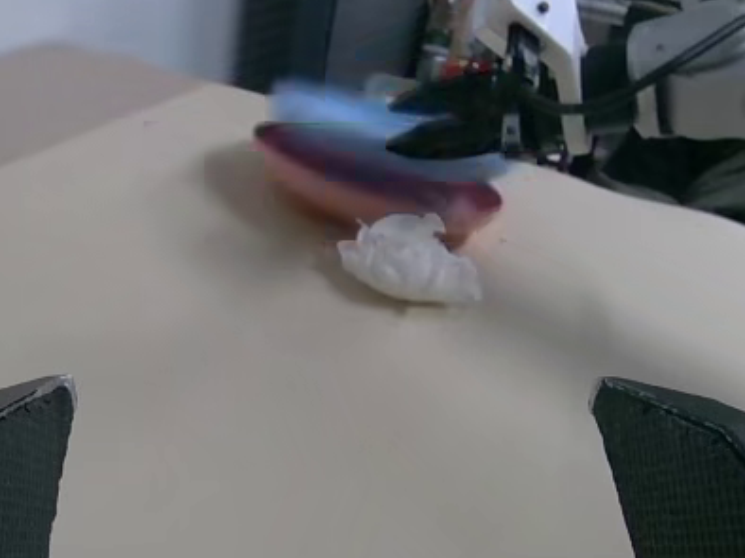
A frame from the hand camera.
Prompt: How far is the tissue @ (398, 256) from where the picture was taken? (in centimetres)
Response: 42.2

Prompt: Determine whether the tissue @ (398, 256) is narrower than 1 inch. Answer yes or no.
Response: no

